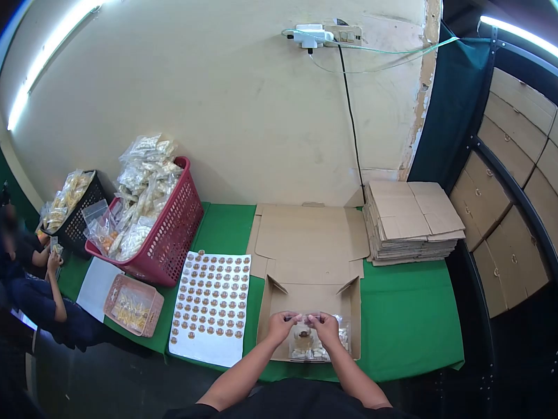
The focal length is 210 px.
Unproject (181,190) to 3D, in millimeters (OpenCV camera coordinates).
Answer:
(-403, -77, 822)

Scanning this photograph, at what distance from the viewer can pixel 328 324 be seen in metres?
0.516

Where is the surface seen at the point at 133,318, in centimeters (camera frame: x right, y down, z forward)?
(-62.9, 46.7, 67.0)

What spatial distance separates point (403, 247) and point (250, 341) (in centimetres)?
67.0

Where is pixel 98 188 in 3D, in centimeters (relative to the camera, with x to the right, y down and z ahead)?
(-119.9, -12.5, 103.7)

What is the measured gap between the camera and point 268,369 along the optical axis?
586 millimetres

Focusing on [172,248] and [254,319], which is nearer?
[254,319]

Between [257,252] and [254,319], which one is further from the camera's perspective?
[257,252]

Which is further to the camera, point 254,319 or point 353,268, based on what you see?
point 353,268

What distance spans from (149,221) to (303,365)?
743 millimetres

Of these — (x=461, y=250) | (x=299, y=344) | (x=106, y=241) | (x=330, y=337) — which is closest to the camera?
(x=330, y=337)

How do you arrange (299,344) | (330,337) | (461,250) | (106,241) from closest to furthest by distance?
(330,337), (299,344), (461,250), (106,241)

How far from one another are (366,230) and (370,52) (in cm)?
72.5

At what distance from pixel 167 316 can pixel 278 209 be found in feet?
2.343

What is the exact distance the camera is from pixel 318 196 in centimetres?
100.5

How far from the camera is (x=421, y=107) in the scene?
1.913 feet

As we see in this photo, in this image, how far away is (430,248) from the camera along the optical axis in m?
0.709

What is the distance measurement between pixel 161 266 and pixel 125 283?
0.382 m

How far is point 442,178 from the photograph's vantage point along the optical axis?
0.741 m

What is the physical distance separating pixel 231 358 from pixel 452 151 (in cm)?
116.3

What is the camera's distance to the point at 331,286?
2.511 feet

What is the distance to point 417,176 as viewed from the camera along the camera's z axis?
80.2cm

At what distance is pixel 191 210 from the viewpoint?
91.6 centimetres
